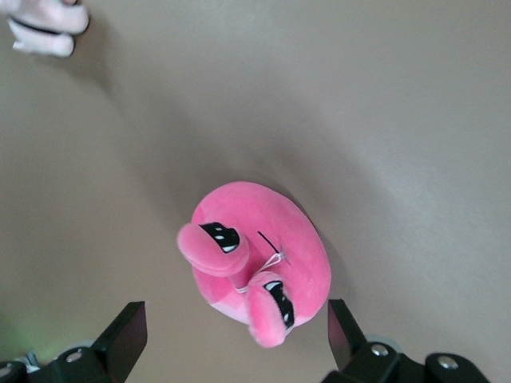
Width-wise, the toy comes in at 7 inches.
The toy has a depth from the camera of 12 inches.
